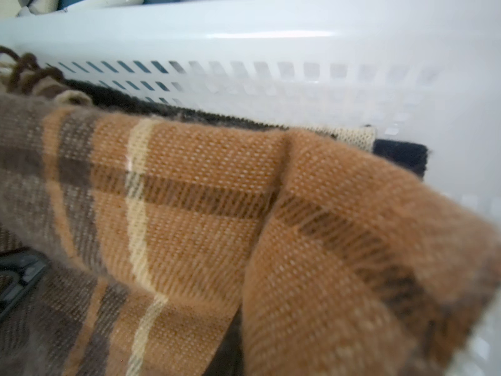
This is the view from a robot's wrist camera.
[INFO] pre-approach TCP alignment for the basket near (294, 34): Right: 0.5 centimeters and up: 10.0 centimeters.
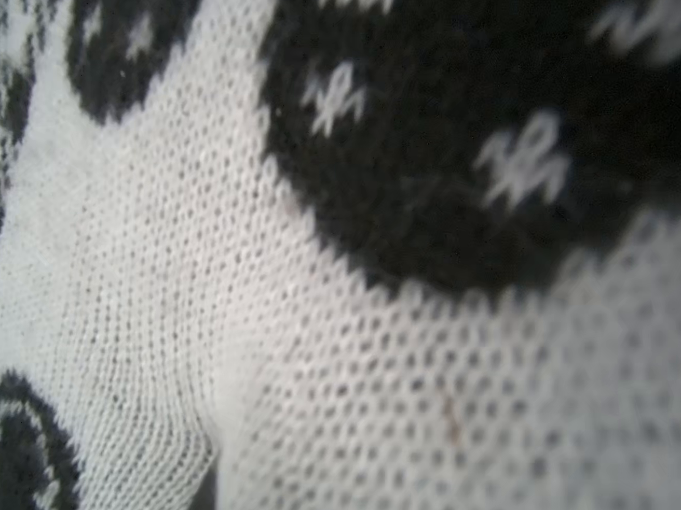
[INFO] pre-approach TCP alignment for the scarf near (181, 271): Left: 2.6 centimeters and up: 5.0 centimeters.
